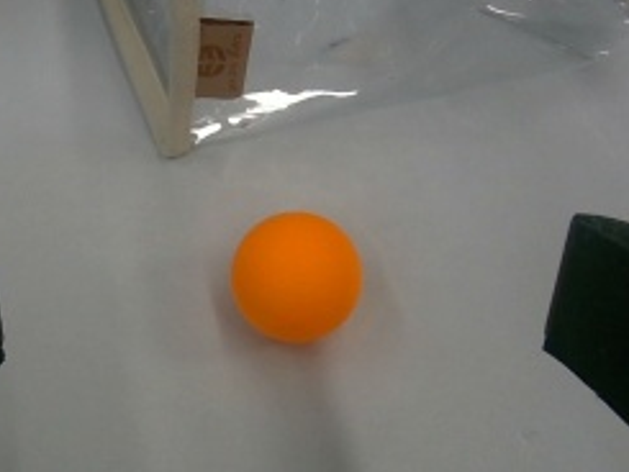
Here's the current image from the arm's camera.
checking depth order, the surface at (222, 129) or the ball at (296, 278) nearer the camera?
The ball at (296, 278).
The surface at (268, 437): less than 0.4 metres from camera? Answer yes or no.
Yes.
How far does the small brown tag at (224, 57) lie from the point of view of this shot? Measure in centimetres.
18.4 centimetres.
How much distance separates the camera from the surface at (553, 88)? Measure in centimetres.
25.9 centimetres.
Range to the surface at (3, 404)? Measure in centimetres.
16.1 centimetres.
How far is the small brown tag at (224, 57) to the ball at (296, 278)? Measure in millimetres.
79 millimetres.
